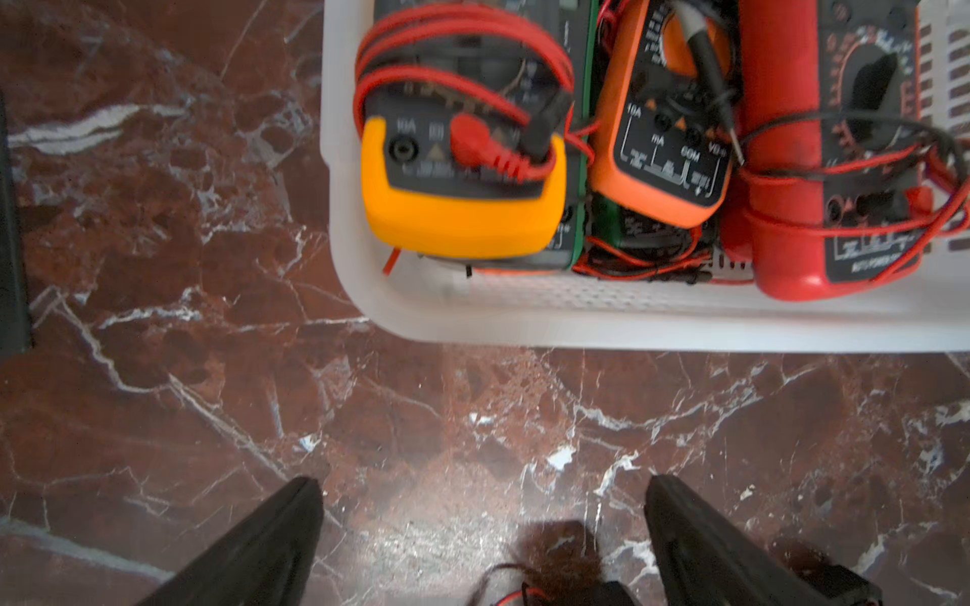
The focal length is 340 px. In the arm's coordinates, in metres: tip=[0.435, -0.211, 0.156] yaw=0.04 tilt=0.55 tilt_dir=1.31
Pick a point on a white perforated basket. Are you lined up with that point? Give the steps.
White perforated basket: pixel (564, 310)
Spot straight below the gripper: (446, 391)
Offset right in the image ~ 0.042 m
Offset up in the image ~ 0.049 m
Image right, in the arm's axes = (cos(yaw), sin(yaw)) = (cos(0.04), sin(0.04)) = (0.999, 0.040)
Image up, in the arm's axes = (-sin(yaw), cos(yaw)) = (-0.040, 0.999)
Move = offset right * image right + offset up * image up = 0.042 * (0.999, 0.040) + 0.049 * (-0.040, 0.999) = (0.040, 0.051) m
Target = tip + move = (0.435, -0.211) + (0.040, 0.051) = (0.475, -0.160) m
Distance to move = sqrt(0.040**2 + 0.051**2) = 0.065 m
Lined up (within 0.02 m)? 0.065 >= 0.02, so no
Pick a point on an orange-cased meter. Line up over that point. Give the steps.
Orange-cased meter: pixel (662, 167)
Spot straight below the gripper: (446, 391)
Offset right in the image ~ 0.105 m
Offset up in the image ~ 0.119 m
Image right, in the arm's axes = (cos(yaw), sin(yaw)) = (cos(0.04), sin(0.04)) = (0.999, 0.040)
Image up, in the arm's axes = (-sin(yaw), cos(yaw)) = (-0.040, 0.999)
Move = offset right * image right + offset up * image up = 0.105 * (0.999, 0.040) + 0.119 * (-0.040, 0.999) = (0.100, 0.123) m
Target = tip + move = (0.435, -0.211) + (0.100, 0.123) = (0.535, -0.088) m
Distance to move = sqrt(0.100**2 + 0.123**2) = 0.159 m
Lined up to begin with (within 0.02 m)? 0.159 >= 0.02, so no
